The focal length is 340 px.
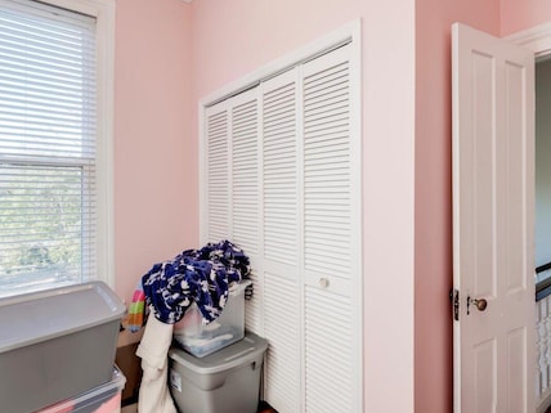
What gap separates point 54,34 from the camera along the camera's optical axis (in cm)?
227

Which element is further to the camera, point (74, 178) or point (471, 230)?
point (74, 178)

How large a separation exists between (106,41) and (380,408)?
2.79 meters

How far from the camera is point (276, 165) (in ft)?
6.51

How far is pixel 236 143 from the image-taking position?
2.33 metres

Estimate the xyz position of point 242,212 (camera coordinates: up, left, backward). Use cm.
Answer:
(-4, 22, -230)

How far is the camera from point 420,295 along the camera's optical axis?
1322 mm

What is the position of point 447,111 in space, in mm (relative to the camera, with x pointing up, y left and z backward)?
(397, -713, -1373)

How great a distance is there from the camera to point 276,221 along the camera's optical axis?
6.61 ft

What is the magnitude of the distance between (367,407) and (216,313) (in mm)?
872

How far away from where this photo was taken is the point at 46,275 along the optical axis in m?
2.29

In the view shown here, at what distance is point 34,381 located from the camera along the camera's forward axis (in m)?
1.59

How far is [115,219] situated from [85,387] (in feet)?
3.65

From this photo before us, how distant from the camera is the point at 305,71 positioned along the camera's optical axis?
174cm

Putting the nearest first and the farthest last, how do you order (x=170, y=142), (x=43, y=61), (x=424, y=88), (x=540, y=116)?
(x=424, y=88) < (x=43, y=61) < (x=170, y=142) < (x=540, y=116)

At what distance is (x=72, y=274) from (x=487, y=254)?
249 centimetres

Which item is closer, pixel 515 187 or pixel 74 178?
pixel 515 187

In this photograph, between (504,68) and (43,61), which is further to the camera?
(43,61)

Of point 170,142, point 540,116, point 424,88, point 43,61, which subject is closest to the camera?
point 424,88

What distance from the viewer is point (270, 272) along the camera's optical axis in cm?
208

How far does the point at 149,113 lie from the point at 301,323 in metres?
1.91

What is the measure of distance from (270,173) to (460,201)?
1040 mm

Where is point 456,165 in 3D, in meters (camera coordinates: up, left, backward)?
(0.17, -0.73, -1.34)
